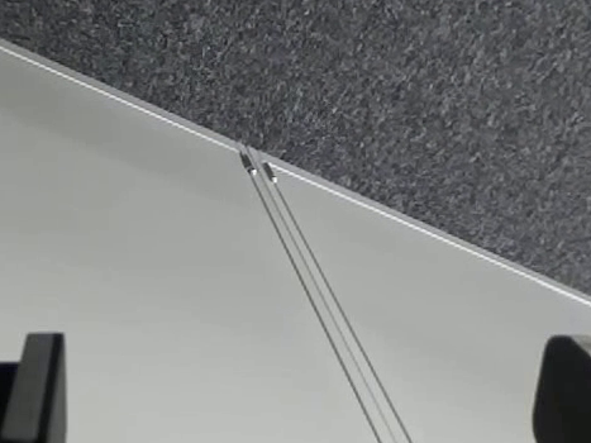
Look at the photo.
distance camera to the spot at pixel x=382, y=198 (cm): 163.2
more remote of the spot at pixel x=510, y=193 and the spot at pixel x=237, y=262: spot at pixel x=510, y=193
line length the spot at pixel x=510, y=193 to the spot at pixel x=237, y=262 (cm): 79.7
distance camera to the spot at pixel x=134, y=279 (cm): 86.9
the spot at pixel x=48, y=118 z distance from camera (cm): 113.7
